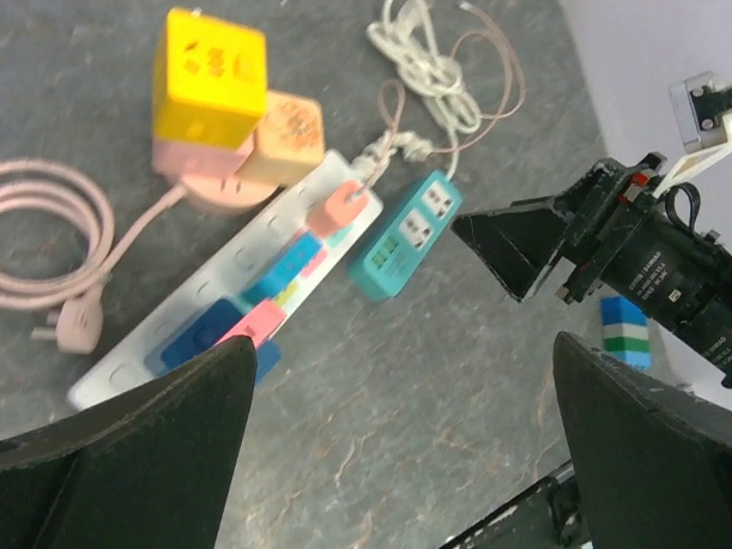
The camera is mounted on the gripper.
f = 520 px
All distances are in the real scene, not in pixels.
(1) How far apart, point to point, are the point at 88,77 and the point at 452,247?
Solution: 383 mm
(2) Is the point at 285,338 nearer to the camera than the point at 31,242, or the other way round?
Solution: The point at 31,242
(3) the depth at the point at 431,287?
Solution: 569 mm
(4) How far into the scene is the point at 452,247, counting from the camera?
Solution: 597 mm
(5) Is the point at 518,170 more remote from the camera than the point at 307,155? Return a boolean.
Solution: True
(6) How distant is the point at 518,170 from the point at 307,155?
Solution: 379 mm
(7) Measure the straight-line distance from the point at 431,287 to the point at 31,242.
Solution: 361 mm
